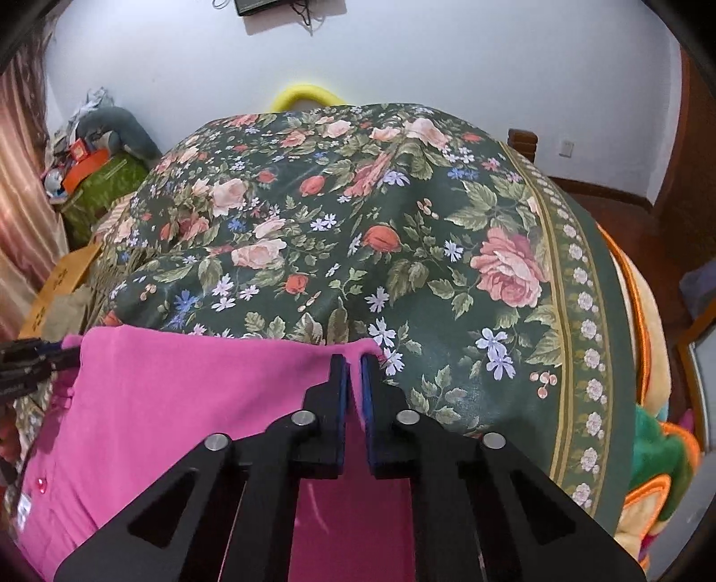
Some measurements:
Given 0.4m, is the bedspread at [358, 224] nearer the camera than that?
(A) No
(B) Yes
(B)
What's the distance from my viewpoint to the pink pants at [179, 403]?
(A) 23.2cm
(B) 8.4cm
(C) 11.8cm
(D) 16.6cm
(C)
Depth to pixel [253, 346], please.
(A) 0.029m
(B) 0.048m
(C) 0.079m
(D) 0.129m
(D)
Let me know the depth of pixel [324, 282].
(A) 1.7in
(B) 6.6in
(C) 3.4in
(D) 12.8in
(B)
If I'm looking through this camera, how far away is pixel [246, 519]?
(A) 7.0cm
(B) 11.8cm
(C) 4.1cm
(C)
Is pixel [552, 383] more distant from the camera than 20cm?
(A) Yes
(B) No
(B)
